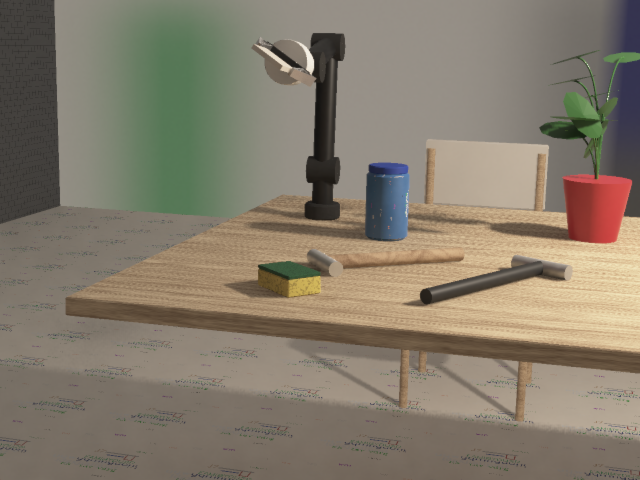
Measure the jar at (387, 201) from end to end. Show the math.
Real span ≈ 15.5 cm
Endpoints: (386, 240), (388, 163)
Span in pixels = sqrt((388 - 386)^2 + (240 - 163)^2) = 77 px
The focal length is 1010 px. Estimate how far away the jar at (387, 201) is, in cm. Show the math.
Depth = focal length * real span / span in pixels = 1010 * 15.5 / 77 = 203.3 cm
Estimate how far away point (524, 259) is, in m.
1.787
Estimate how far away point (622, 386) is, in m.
3.581
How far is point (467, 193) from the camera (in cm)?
353.2
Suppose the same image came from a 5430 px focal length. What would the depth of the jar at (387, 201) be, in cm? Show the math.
Depth = focal length * real span / span in pixels = 5430 * 15.5 / 77 = 1093.1 cm
